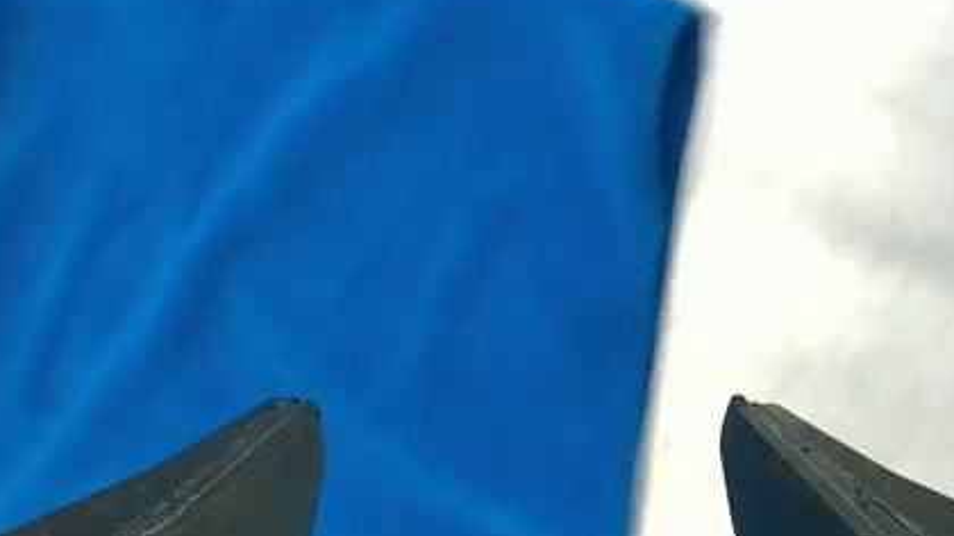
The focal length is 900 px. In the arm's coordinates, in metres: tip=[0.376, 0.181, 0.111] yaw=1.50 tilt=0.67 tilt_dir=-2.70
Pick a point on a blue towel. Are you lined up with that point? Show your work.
Blue towel: at (237, 166)
Where the gripper would land if lowered vertically: (650, 259)
Gap right in the picture: about -0.133 m
Gap up in the picture: about 0.018 m
Picture right, in the arm's axes = (cos(yaw), sin(yaw)) = (cos(1.50), sin(1.50)) = (0.071, 0.997)
Picture up, in the arm's axes = (-sin(yaw), cos(yaw)) = (-0.997, 0.071)
Move = gap right * picture right + gap up * picture up = -0.133 * (0.071, 0.997) + 0.018 * (-0.997, 0.071) = (-0.027, -0.131) m
Goal = tip + move = (0.376, 0.181) + (-0.027, -0.131) = (0.349, 0.050) m
Length of the move = sqrt((-0.027)^2 + (-0.131)^2) = 0.134 m
Lined up (within 0.02 m)? 0.134 >= 0.02, so no
